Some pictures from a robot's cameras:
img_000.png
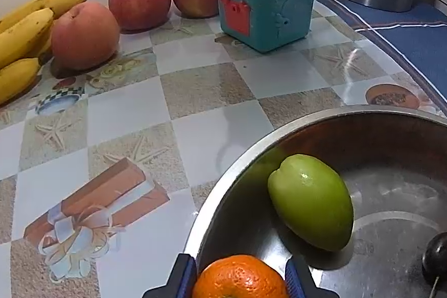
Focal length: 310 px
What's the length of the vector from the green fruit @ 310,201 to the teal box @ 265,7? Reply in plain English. The actual distance between the green fruit @ 310,201 and the teal box @ 265,7 is close to 18.1 centimetres.
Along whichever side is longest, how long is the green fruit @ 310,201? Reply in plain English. At full length, the green fruit @ 310,201 measures close to 5.2 centimetres.
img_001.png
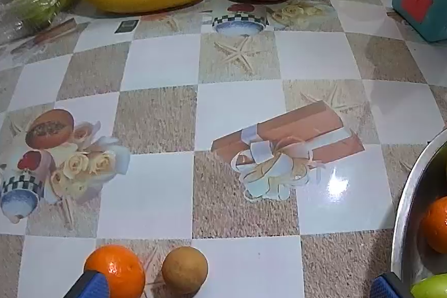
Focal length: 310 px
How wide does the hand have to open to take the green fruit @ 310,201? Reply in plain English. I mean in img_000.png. In reality, the green fruit @ 310,201 is 3.7 centimetres wide.
